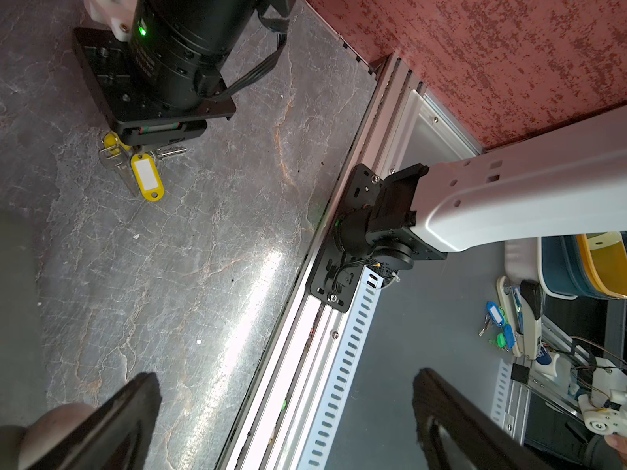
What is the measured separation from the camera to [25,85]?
0.218 meters

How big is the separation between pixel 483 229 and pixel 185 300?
11.25 inches

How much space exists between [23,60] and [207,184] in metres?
0.193

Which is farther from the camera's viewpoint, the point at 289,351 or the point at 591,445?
the point at 591,445

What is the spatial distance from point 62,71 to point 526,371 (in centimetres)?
83.9

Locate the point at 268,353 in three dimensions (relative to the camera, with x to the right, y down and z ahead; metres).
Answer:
(-0.057, 0.137, 0.326)

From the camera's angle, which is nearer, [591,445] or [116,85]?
[116,85]

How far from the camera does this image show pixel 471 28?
412 millimetres

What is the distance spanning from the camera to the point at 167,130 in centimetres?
19.4

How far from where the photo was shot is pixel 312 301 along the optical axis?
0.360m

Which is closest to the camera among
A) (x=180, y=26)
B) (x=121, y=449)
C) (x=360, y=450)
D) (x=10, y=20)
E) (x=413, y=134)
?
(x=121, y=449)

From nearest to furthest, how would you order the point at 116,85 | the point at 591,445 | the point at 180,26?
the point at 180,26 → the point at 116,85 → the point at 591,445

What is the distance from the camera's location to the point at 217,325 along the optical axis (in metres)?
0.296

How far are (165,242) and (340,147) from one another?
0.273 metres

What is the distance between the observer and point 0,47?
21.1 cm

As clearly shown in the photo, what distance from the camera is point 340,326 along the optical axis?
37.9 centimetres

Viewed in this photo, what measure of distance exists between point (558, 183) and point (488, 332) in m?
0.462

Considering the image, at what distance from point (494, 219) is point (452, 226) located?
0.030 metres

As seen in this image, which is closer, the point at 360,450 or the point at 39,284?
the point at 39,284

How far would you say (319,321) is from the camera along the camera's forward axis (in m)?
0.364

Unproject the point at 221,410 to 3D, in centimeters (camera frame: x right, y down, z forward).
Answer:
(-10.4, 18.5, 29.2)

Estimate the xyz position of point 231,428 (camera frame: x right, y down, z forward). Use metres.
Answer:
(-0.094, 0.207, 0.296)

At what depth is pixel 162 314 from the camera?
266 mm
